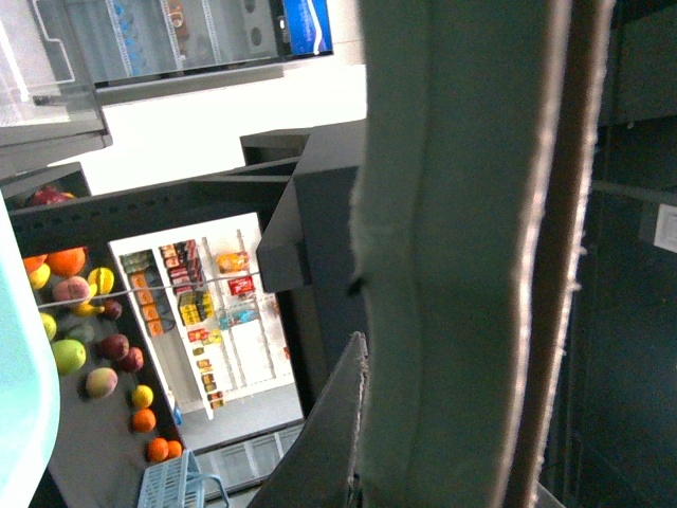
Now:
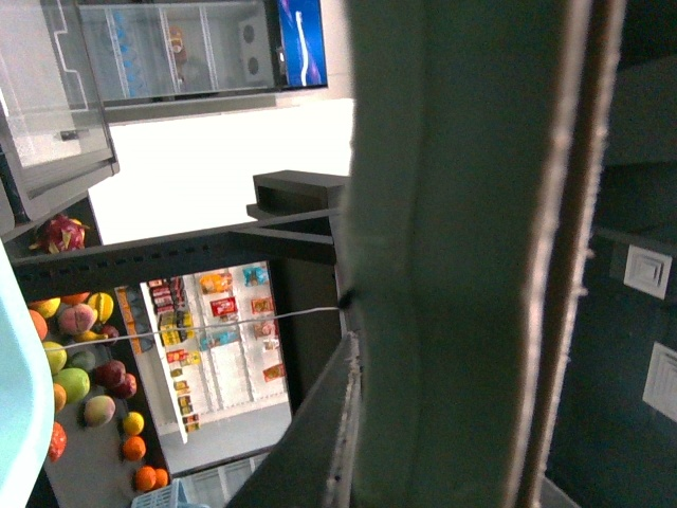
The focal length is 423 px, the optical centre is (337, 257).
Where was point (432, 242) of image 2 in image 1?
on the gripper
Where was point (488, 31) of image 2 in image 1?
on the gripper
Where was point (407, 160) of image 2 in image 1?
on the gripper
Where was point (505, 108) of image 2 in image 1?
on the gripper
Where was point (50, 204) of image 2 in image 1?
[18, 167]
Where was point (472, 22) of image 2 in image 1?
on the gripper
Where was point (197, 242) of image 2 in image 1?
[158, 194]
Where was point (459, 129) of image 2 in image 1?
on the gripper
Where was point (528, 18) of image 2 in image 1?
on the gripper
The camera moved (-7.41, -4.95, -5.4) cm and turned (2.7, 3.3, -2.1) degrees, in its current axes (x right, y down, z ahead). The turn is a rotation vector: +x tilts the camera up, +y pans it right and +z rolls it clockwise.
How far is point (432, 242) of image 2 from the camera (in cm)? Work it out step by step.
Same point in image 1: it moves with the camera, so can't triangulate
Depth ~ 5.4 cm
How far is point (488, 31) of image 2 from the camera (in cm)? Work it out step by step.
Same point in image 1: it moves with the camera, so can't triangulate
Depth ~ 4.6 cm
